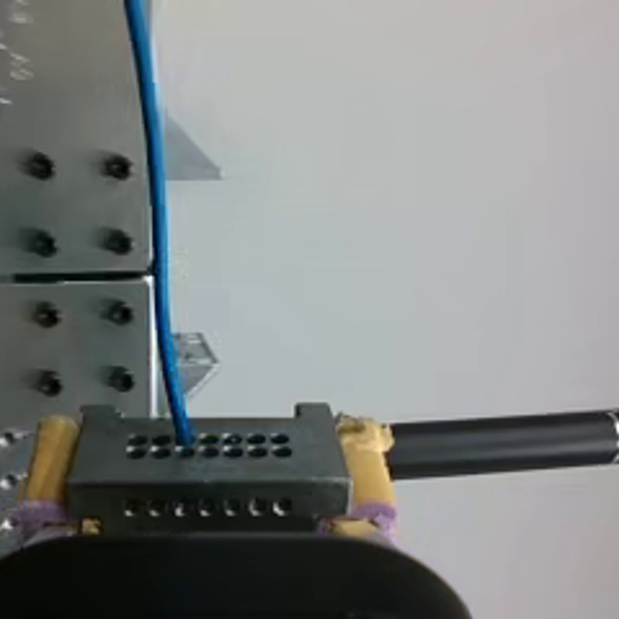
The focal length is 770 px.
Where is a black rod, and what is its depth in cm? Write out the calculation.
Pixel: (553, 437)
Endpoints: (564, 414), (568, 466)
Span in the image = √((568 - 564)² + (466 - 414)²) = 52 px
Physical span ≈ 2.7 cm
Distance from the camera = focal length × physical span / span in the image = 770 × 2.7 / 52 = 40.0 cm
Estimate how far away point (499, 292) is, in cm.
39.0
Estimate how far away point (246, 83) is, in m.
0.340
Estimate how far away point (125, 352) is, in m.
0.329
